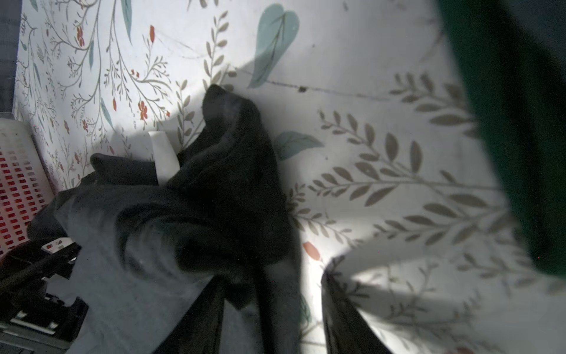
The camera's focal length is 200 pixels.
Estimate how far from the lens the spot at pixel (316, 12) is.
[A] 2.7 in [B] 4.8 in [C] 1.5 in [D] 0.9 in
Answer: A
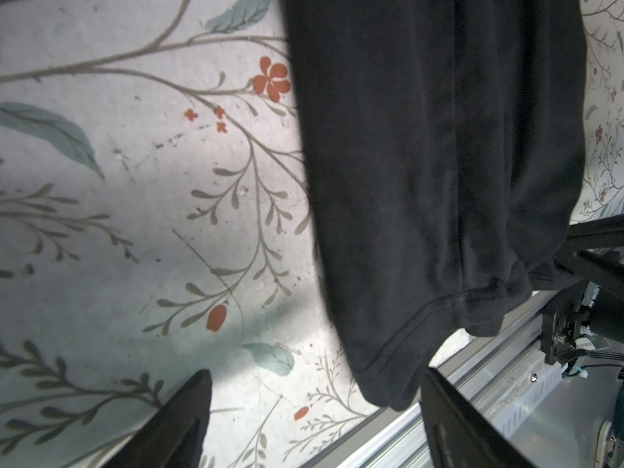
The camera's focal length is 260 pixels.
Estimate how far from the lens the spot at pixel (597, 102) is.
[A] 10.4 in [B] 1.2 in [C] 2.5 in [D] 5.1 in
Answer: A
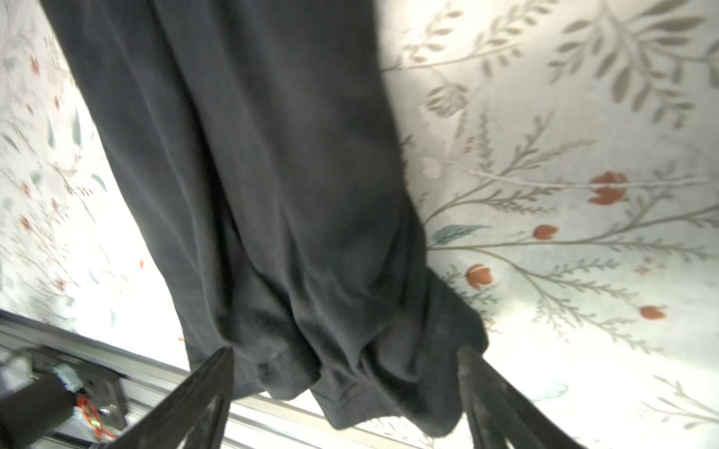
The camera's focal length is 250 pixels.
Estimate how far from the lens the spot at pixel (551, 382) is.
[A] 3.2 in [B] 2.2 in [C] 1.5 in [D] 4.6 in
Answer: D
